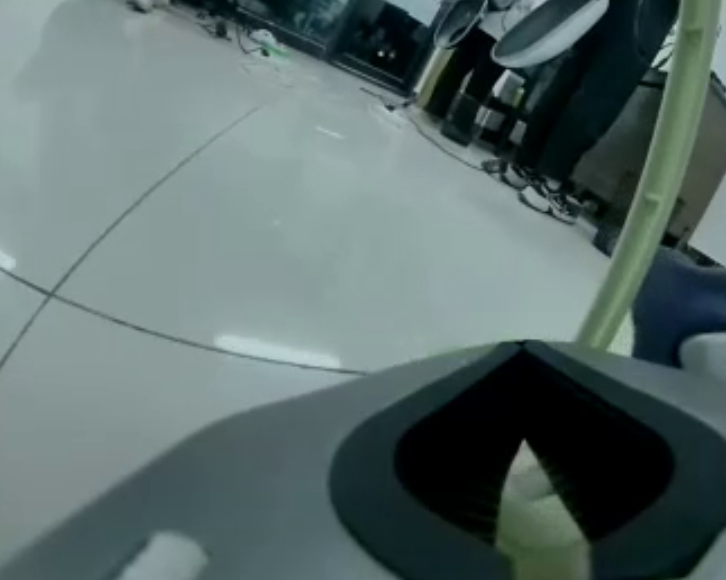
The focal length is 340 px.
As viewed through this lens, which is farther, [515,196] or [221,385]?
[515,196]

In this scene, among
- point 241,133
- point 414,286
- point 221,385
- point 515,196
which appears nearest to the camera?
point 221,385

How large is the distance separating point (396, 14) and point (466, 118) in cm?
178.2

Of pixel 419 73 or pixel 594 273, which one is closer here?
pixel 594 273

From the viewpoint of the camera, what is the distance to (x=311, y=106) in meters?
0.970

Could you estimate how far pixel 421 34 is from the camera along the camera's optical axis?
2648 mm

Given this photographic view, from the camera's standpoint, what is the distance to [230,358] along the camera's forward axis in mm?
241

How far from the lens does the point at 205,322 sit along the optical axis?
0.842 ft

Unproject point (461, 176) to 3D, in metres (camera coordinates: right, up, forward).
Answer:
(0.293, 0.347, 0.989)

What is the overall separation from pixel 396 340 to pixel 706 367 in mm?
236

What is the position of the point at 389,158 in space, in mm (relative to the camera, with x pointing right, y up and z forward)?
(54, 324, 826)

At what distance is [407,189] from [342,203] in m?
0.215

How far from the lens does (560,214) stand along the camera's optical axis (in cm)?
99.4

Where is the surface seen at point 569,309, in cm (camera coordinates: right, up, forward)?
(31.0, -4.6, 47.2)

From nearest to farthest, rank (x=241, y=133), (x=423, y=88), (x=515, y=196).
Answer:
1. (x=241, y=133)
2. (x=515, y=196)
3. (x=423, y=88)

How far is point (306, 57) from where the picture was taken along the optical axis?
7.891 feet

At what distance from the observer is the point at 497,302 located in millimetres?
429

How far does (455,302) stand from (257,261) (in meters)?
0.214

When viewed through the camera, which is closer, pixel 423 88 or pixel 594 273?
pixel 594 273

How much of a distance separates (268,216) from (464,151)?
1.306 m

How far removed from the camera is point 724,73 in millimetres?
734

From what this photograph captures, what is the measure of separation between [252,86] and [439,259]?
77.7 cm

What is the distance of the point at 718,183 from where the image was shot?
84.6 cm
